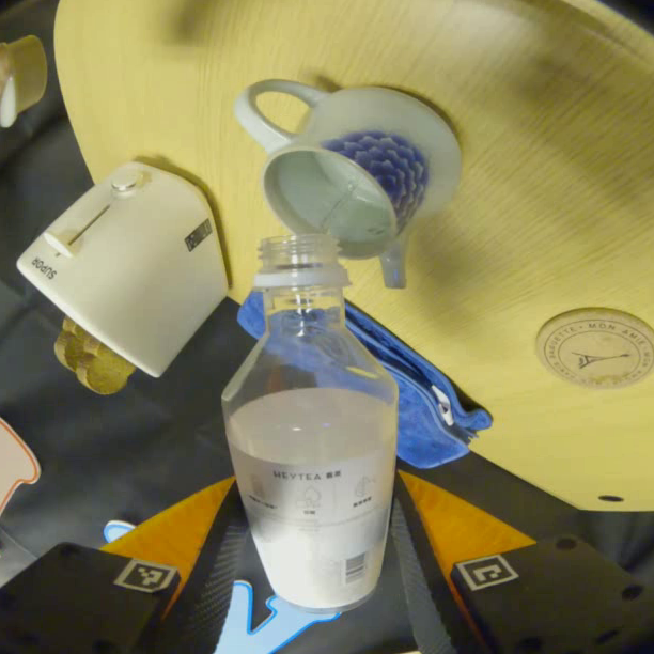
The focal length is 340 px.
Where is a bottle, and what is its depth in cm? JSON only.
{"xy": [311, 394], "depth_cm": 9.7}
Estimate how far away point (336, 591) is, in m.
0.104
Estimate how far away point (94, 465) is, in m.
0.346
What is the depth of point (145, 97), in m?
0.202
